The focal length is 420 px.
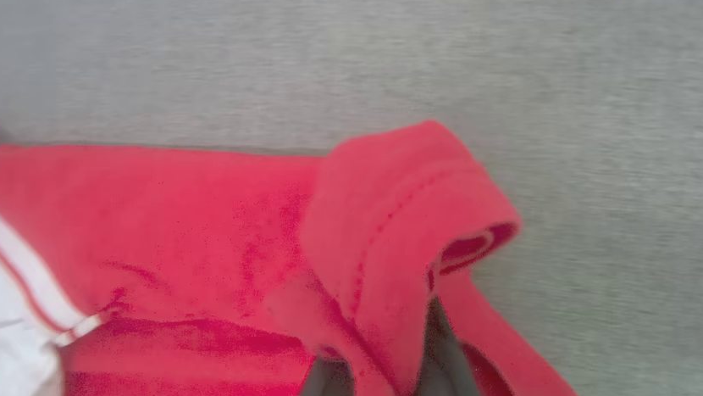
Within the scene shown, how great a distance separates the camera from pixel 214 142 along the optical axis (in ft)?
0.64

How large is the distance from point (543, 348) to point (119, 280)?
6.68 inches

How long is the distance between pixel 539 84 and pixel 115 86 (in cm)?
20.0

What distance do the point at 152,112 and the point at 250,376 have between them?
13.2 centimetres

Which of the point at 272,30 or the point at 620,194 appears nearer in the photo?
the point at 620,194

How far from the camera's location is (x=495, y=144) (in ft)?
0.51

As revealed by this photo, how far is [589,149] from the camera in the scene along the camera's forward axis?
146mm

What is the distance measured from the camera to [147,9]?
0.713 feet

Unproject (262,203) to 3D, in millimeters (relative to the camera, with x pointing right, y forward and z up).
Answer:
(-33, 161, -3)

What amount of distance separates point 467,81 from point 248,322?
12.7cm

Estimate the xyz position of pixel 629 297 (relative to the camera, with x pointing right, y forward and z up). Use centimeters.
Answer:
(9.8, 13.9, -3.5)

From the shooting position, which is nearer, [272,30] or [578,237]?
[578,237]

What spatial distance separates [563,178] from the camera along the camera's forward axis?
0.15 meters

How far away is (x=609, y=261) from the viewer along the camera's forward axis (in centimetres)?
14.2

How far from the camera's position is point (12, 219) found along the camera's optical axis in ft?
0.65

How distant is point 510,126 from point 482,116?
1.1 cm

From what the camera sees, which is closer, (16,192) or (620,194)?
(620,194)

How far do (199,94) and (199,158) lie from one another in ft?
0.12

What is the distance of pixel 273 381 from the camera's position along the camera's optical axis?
0.559ft

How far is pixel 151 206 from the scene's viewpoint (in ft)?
0.58

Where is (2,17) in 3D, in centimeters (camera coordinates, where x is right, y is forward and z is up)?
(-20.8, 25.7, 10.8)
